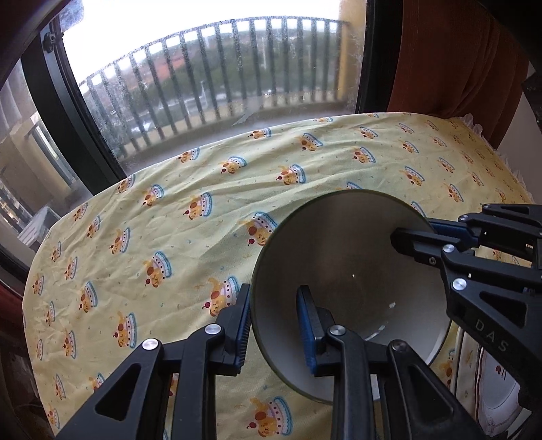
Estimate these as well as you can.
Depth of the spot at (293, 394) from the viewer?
about 4.9 inches
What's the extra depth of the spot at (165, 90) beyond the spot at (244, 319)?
about 8.9 inches
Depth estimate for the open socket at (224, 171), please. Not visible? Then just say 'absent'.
absent
